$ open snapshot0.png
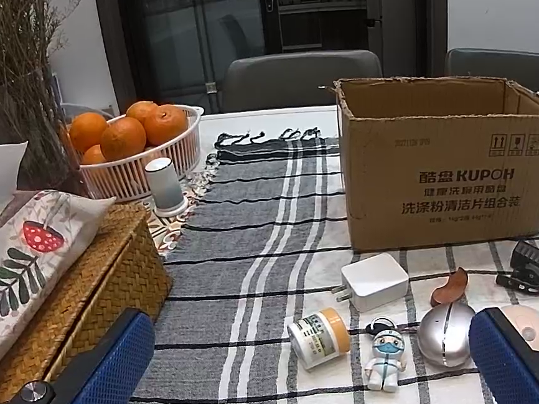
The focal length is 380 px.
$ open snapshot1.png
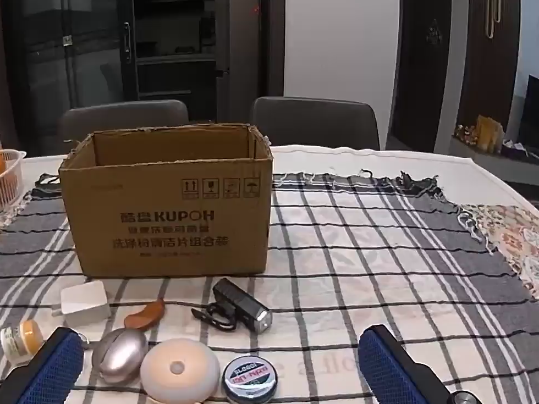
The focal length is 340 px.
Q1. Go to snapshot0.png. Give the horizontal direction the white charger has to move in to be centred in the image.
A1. Left.

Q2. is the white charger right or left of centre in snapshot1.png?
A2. Left.

